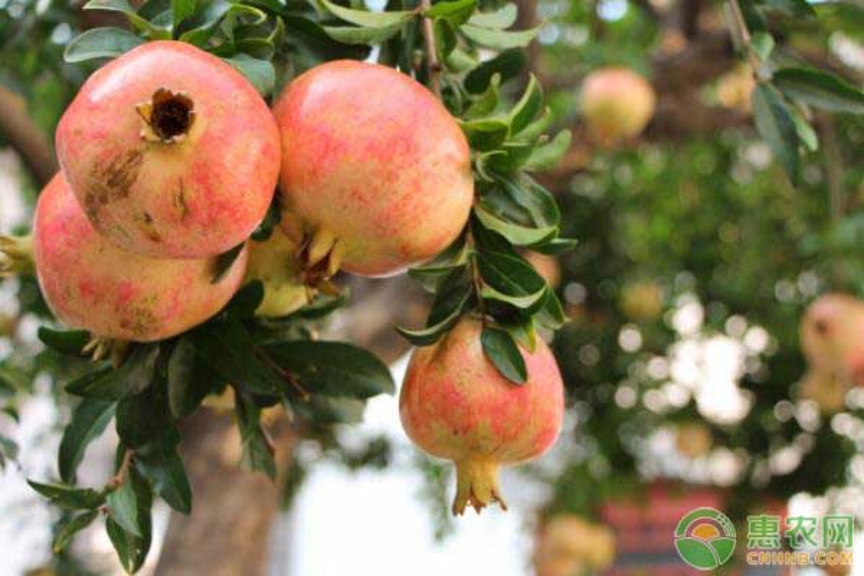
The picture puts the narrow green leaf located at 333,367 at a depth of 66.5 centimetres.
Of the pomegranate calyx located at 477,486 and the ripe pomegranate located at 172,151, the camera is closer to the ripe pomegranate.
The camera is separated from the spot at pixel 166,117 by 51.7 centimetres.
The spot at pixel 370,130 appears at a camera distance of 55.6 centimetres.
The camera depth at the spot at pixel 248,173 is 52.6 centimetres.
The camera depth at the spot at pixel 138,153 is 51.1 centimetres.
